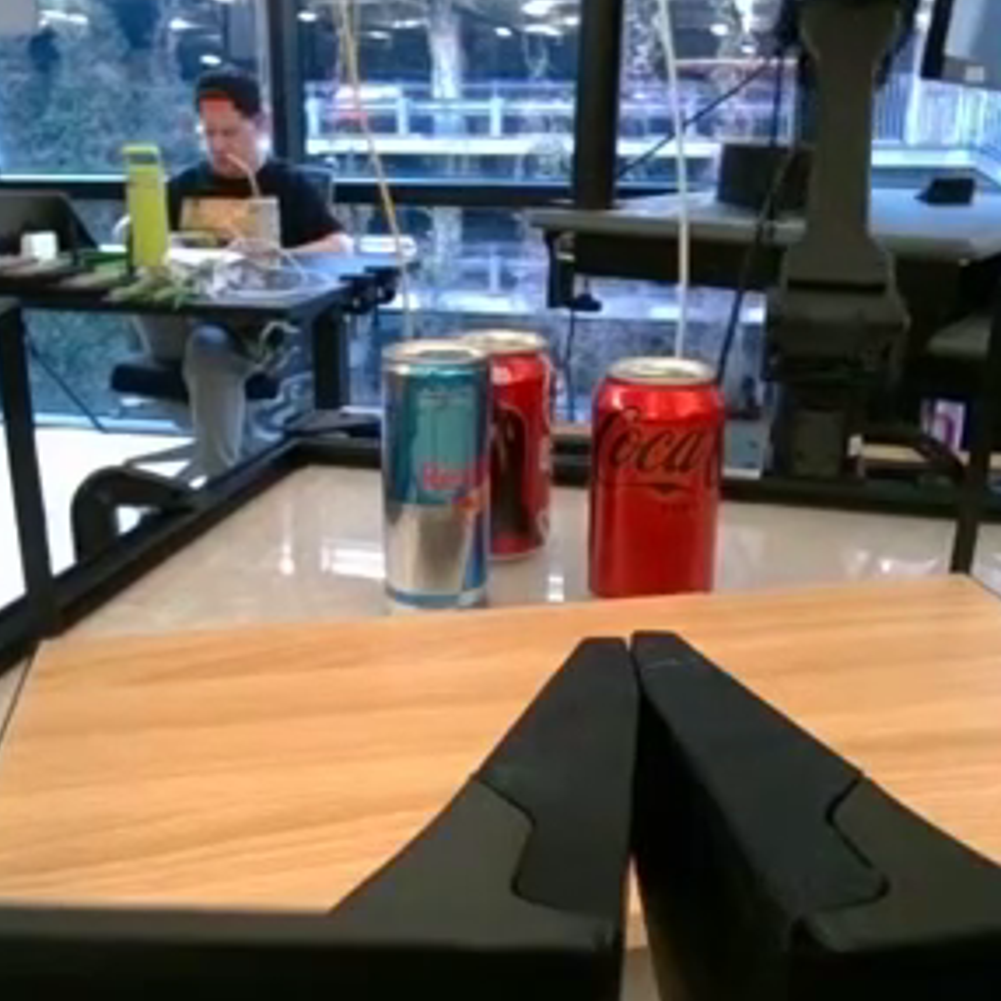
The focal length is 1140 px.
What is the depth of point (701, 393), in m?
0.536
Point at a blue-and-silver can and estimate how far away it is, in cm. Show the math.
Position in the image: (435, 369)
Edges: (386, 474), (488, 474)
Size in the image = 488 − 386 = 102 px
Physical size ≈ 5.0 cm
Distance = focal length × physical size ÷ size in the image = 1140 × 5.0 ÷ 102 = 55.9 cm
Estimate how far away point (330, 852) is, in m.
0.307
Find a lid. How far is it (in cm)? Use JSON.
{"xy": [645, 369], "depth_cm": 55.0}
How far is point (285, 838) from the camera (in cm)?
31.2
